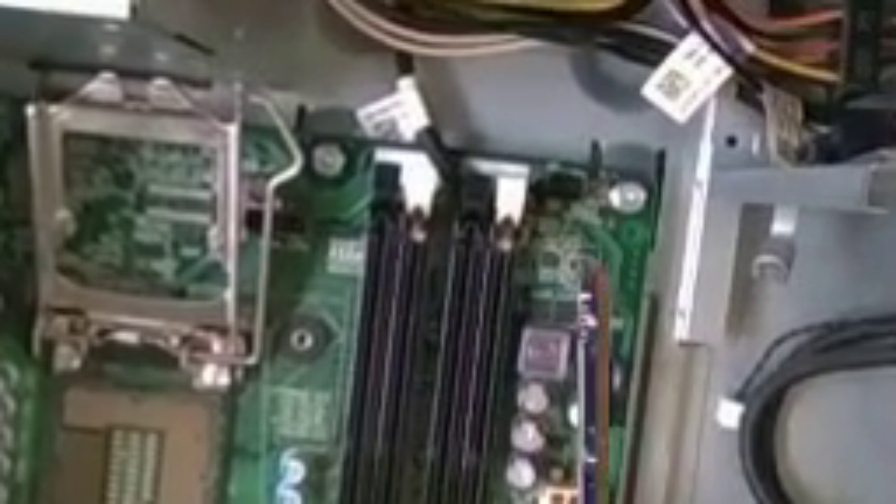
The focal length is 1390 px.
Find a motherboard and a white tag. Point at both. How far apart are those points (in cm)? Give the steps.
Motherboard: at (159, 425), depth ≈ 33.5 cm
White tag: at (687, 78), depth ≈ 30.8 cm
Gap across the image ≈ 14.7 cm
Depth gap = 33.5 - 30.8 = 2.7 cm
Total distance = sqrt(gap across the image^2 + depth gap^2) = sqrt(14.7^2 + 2.7^2) = 14.9 cm
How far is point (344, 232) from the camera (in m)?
0.33
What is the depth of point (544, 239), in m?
0.33
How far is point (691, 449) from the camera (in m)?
0.35
